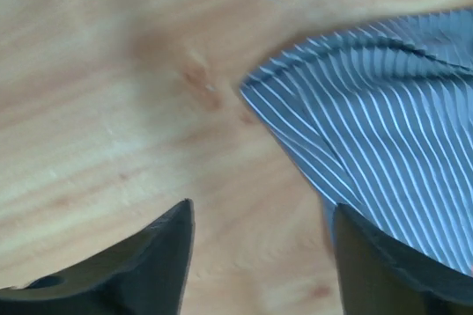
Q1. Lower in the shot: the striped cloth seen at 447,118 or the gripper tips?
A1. The gripper tips.

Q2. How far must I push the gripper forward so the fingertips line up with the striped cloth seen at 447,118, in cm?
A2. Roughly 9 centimeters.

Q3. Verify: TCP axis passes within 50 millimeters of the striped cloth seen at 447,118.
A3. No.

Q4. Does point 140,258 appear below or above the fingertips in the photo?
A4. Below.

